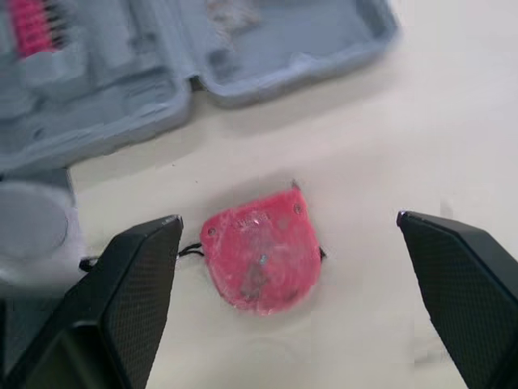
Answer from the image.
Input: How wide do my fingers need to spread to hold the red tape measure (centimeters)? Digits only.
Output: 5.6
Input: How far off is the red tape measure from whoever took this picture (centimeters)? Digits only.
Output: 15.5
